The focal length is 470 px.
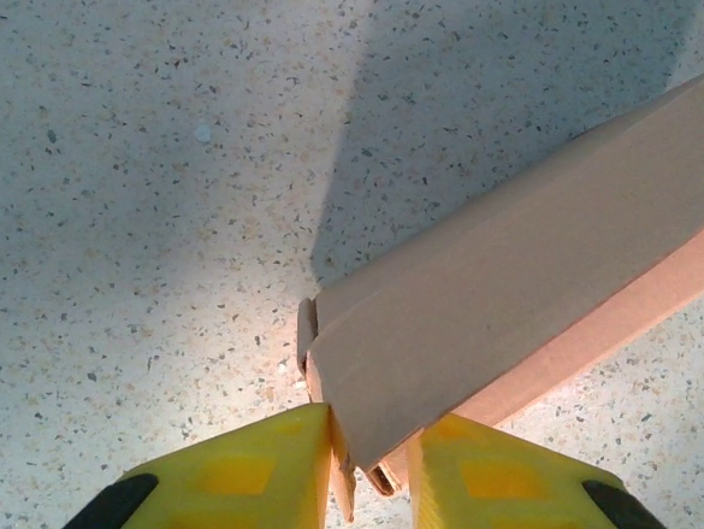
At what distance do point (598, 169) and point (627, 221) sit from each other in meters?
0.02

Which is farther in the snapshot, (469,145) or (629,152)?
(469,145)

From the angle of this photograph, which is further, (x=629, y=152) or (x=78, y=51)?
(x=78, y=51)

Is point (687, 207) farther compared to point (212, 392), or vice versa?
point (212, 392)

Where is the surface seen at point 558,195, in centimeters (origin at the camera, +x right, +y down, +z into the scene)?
(4.8, -1.6, 10.7)

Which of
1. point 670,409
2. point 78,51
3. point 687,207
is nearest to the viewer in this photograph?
point 687,207

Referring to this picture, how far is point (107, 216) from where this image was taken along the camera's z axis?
0.20 m

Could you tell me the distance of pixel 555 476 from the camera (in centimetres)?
6.3

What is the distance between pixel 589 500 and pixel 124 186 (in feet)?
0.68

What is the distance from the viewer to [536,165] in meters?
0.21

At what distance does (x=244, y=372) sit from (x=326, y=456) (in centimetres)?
13.3

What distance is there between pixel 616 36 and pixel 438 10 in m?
0.09

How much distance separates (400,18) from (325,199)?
0.293 ft

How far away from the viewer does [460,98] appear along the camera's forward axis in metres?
0.21

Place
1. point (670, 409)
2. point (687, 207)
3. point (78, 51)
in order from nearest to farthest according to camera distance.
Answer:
point (687, 207) < point (78, 51) < point (670, 409)

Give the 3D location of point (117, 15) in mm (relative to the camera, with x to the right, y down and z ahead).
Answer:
(-102, -108, 203)

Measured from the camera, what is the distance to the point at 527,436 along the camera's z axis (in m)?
0.22

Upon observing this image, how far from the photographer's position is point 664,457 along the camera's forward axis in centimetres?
22.3

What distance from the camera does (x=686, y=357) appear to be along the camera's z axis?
223mm

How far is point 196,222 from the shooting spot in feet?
0.68

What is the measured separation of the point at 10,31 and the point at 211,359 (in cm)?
16.4

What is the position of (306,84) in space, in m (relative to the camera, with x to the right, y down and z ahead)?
(-0.020, -0.080, 0.209)

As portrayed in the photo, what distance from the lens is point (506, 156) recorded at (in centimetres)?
21.5
